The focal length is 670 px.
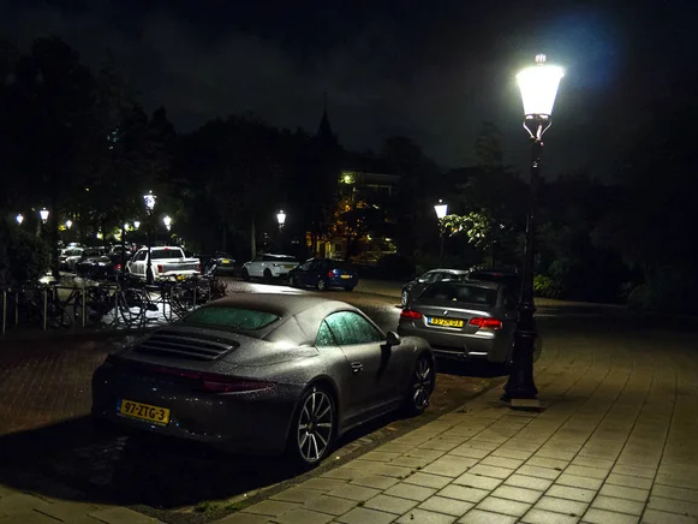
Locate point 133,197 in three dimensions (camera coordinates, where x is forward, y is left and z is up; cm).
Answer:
(2941, 947, 283)

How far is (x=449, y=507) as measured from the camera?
4.69 metres

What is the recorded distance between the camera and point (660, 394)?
9.26m

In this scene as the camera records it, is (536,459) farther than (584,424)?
No

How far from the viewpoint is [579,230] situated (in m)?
31.2

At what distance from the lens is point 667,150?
870 inches

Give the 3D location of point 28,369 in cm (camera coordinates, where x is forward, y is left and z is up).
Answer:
(974, 468, -157)

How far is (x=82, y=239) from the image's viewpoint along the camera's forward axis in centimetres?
6830

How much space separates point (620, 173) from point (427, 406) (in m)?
18.3

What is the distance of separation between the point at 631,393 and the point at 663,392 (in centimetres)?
55

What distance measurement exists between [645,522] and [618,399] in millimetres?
4596

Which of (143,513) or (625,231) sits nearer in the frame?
(143,513)

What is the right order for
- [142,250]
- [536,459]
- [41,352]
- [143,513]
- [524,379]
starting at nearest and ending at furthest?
1. [143,513]
2. [536,459]
3. [524,379]
4. [41,352]
5. [142,250]

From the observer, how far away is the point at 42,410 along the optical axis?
293 inches

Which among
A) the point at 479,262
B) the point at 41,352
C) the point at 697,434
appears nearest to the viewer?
the point at 697,434

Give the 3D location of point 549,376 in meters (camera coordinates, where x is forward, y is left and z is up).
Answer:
(10.69, -3.21, -1.83)

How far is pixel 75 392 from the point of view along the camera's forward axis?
8.41 metres

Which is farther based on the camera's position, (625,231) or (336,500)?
(625,231)

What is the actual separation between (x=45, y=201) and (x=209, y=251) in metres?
36.7

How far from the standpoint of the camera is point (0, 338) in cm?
1271

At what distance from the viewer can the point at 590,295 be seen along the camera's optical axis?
30702 millimetres

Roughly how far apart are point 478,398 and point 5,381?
20.6 ft

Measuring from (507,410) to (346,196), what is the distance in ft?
131
